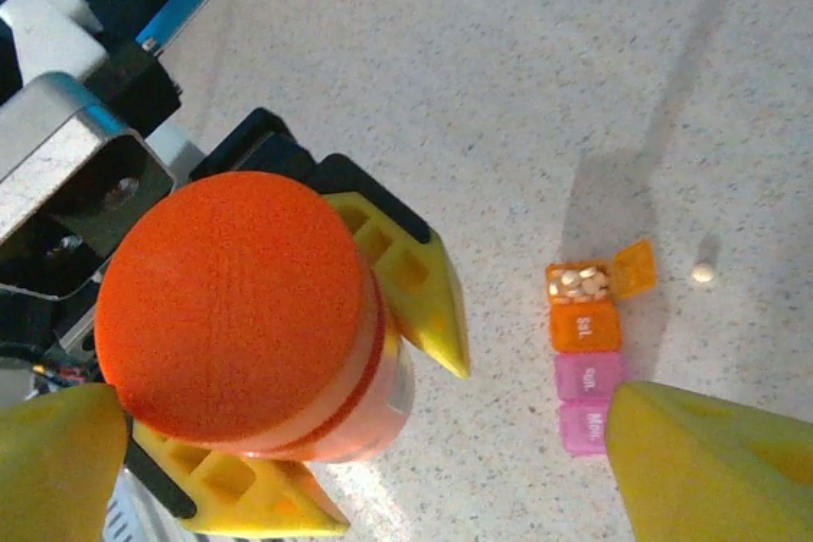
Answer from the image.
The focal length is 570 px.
Do you know how wide the orange lid at (235, 325) is?
Answer:
4.8 cm.
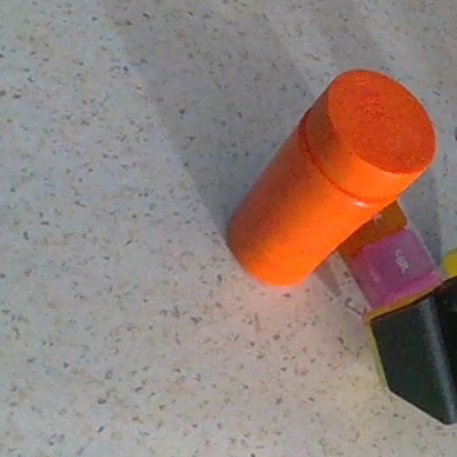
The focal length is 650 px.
Do you know how wide the orange cylindrical plastic bottle is?
Answer:
4.6 cm.
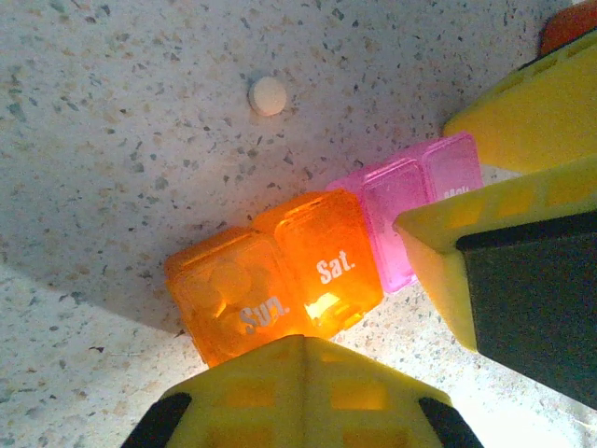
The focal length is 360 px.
Do you know how wide the pill at (268, 92) is?
Answer:
1.1 cm.
